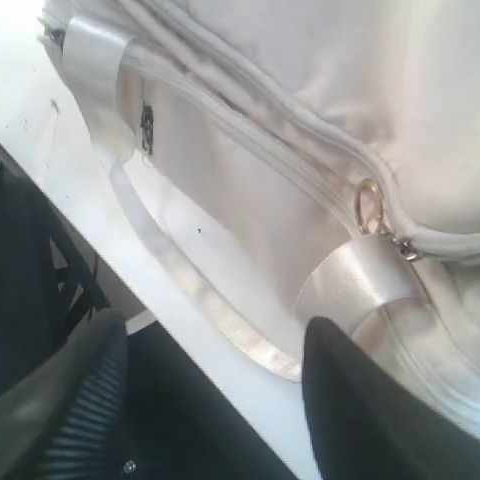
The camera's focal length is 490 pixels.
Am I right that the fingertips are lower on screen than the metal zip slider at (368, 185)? yes
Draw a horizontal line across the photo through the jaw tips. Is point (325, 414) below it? yes
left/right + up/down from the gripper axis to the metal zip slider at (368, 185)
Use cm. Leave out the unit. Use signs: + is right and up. [+8, +0]
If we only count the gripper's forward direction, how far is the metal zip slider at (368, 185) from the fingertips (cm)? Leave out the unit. 13
